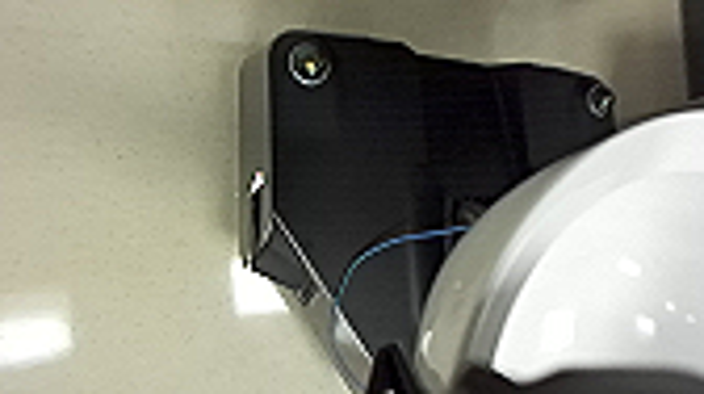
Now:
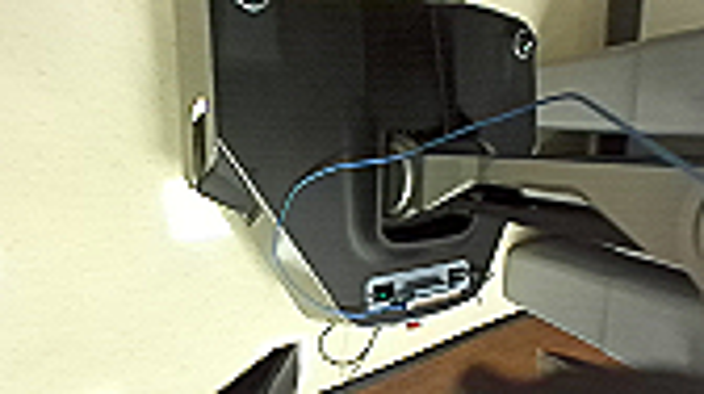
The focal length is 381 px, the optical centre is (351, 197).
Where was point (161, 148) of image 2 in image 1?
[220, 226]
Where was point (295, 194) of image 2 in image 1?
[354, 270]
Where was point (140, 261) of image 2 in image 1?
[194, 344]
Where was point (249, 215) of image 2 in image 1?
[303, 294]
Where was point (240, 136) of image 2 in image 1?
[297, 210]
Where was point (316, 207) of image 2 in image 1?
[377, 286]
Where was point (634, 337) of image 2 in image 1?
out of view
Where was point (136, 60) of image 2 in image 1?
[203, 143]
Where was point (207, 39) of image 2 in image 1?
[266, 116]
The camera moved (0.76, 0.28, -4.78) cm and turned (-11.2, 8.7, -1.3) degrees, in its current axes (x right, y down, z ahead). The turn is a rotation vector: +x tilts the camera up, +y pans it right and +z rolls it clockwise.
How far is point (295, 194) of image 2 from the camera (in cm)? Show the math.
Match in image 1: (354, 270)
Lens distortion: small
Corrected for the turn = (354, 270) rotated by (11.2, -8.7, 1.3) degrees = (295, 194)
Disparity in x = 295 − 295 = 0 px, too small to triangulate
Depth by eye ≈ 52.5 cm
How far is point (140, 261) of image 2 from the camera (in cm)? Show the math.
Match in image 1: (194, 344)
Lens distortion: small
Corrected for the turn = (194, 344) rotated by (11.2, -8.7, 1.3) degrees = (130, 267)
Disparity in x = 130 − 140 = -10 px
Pixels from centre = 130 − 351 = -221 px
Depth = (focal length × move right − pixels from centre × move ahead) / disparity = (381 × 0.76 − (-221) × (-4.78)) / (-10) = (289.56 − 1056.38) / (-10) = -766.82 / (-10) = 76.7 cm
